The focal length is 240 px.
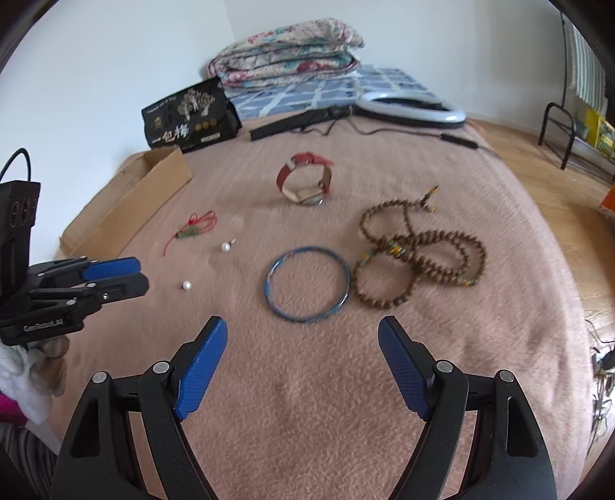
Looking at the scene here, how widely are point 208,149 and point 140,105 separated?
0.520 m

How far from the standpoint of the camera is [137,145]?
2.053 ft

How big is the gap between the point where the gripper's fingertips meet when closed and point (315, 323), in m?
0.041

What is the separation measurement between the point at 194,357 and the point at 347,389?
10.0 cm

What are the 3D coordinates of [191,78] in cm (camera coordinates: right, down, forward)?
(-52.7, -84.2, 80.0)

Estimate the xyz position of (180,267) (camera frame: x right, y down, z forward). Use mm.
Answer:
(-130, 12, 230)

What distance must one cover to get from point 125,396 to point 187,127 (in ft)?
1.790

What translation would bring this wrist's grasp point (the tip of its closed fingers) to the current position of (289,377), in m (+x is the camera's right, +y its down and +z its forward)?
(-0.010, 0.045, 0.015)

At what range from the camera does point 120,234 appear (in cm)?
26.8

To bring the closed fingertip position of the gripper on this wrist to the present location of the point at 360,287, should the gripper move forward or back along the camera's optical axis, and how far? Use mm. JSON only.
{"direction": "forward", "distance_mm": 48}

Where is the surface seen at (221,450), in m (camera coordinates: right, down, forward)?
(-0.055, 0.133, 0.114)

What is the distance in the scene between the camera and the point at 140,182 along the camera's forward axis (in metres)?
0.274

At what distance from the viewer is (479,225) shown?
0.190 meters

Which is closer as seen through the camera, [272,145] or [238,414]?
[238,414]

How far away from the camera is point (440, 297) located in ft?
0.517

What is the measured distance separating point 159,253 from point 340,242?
0.214 metres

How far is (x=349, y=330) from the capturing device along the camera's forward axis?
159 millimetres

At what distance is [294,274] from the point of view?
197 millimetres

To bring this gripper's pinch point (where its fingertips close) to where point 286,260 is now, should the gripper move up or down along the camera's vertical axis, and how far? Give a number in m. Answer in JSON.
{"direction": "up", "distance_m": 0.033}

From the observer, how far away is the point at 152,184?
0.296 m

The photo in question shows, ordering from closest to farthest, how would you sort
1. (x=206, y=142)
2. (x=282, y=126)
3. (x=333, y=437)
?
1. (x=333, y=437)
2. (x=282, y=126)
3. (x=206, y=142)

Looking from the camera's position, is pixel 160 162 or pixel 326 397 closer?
pixel 326 397

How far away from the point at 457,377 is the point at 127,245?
39.2cm

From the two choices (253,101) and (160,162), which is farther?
(253,101)

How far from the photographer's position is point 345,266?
0.628 ft

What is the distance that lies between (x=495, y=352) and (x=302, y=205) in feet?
0.756

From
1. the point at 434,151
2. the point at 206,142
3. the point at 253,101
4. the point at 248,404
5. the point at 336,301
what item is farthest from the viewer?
the point at 253,101
